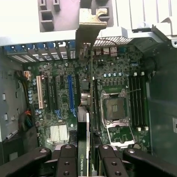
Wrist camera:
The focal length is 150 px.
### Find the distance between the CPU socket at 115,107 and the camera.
approx. 40.9cm

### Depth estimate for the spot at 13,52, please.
approx. 27.8cm

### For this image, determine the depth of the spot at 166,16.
approx. 44.7cm

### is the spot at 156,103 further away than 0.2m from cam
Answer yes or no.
yes

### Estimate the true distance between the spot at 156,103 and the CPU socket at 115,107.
approx. 10.2cm

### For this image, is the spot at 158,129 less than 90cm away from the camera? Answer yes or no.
yes

